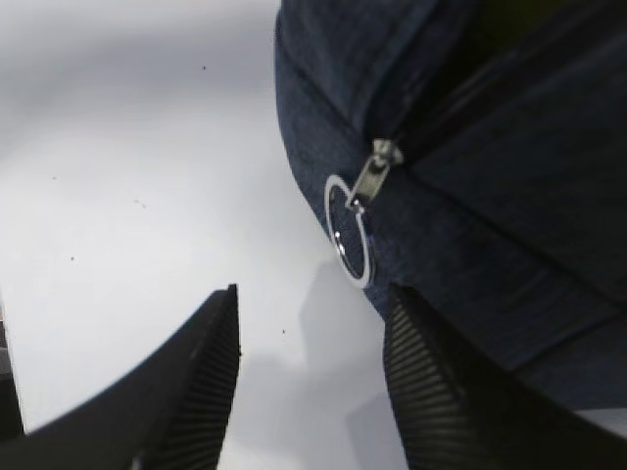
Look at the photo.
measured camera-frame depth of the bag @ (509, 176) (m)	0.080
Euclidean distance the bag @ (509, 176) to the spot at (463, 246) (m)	0.029
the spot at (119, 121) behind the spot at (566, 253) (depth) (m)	0.114
